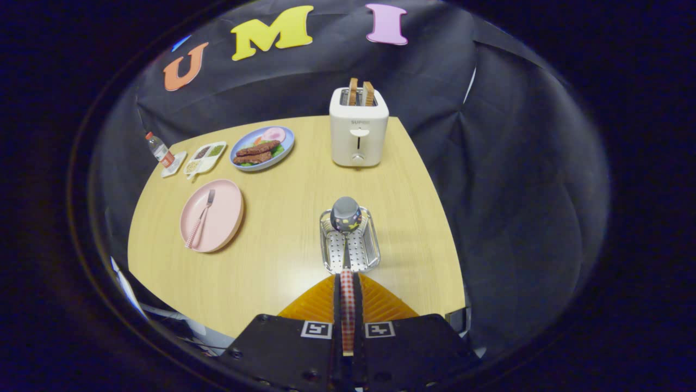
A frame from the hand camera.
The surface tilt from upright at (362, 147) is 1°.
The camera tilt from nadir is 35°.
